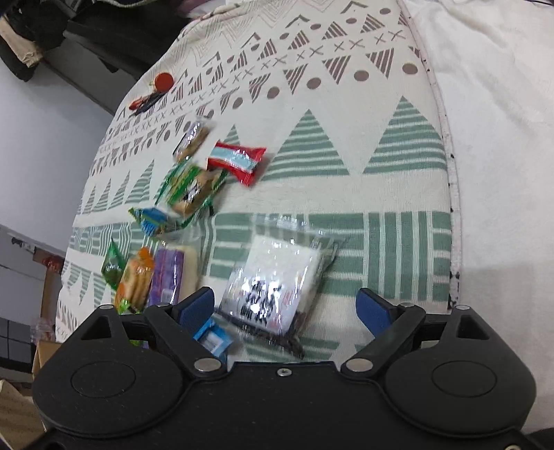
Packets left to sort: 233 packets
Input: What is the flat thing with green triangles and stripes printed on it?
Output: It is a patterned cloth with the packets lying on it.
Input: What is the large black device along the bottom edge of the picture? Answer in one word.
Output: Gripper
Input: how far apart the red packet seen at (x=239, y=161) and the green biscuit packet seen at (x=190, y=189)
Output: About 5.0 centimeters, straight-line.
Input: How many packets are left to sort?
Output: There are 233 packets left to sort.
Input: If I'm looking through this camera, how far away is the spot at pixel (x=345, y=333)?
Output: Close to 14.5 centimeters.
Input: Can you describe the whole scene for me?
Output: Several small wrapped packets in different colours are scattered over a pale cloth printed with green triangles, stripes and small dark shapes. The black gripper is at the bottom of the view, with a clear-wrapped packet lying just beyond its fingers. Plain white fabric is visible along the right side.
